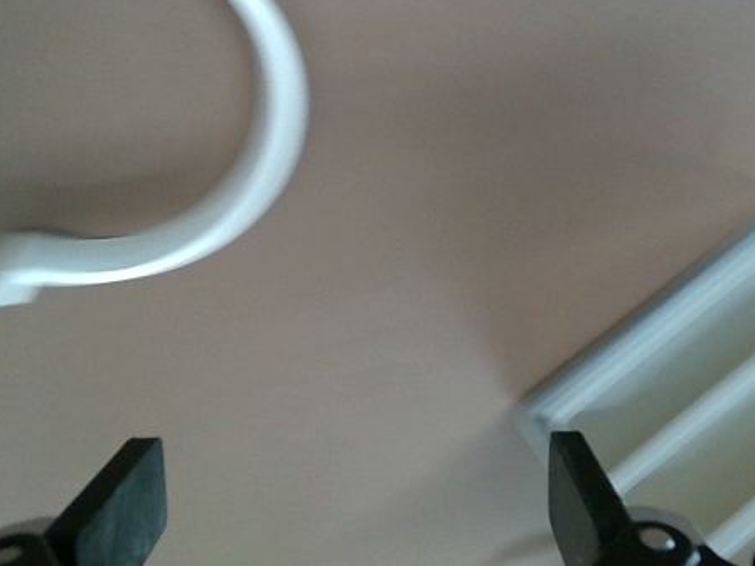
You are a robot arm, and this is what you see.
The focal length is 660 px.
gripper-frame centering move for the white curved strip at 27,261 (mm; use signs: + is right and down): -153, -26
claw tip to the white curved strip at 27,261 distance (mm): 196
